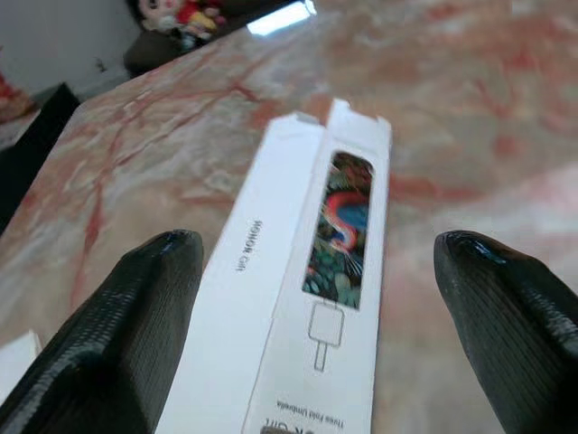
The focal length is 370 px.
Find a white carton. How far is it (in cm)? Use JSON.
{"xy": [280, 352], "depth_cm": 18.0}
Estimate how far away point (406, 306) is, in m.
0.209
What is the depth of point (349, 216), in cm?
24.6
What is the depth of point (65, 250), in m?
0.374
